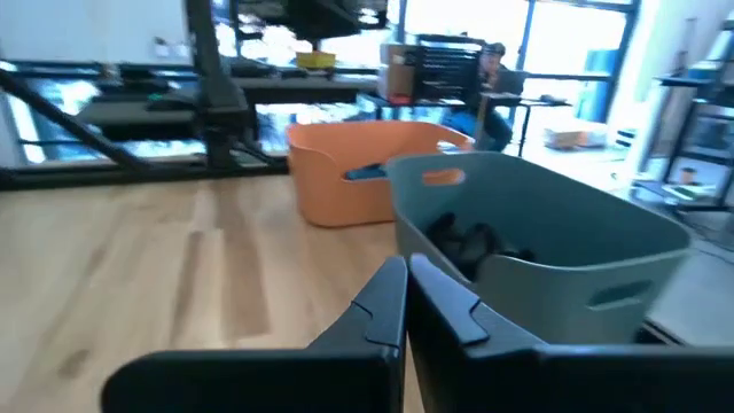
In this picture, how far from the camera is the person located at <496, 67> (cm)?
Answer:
288.5 cm.
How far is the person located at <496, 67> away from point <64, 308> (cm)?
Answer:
306.1 cm.
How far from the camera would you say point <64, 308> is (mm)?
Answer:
352 mm.
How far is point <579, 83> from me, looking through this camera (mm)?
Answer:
4202 mm.
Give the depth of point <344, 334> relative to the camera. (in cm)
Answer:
6.1 cm.
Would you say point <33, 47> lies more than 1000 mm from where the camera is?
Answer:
Yes.
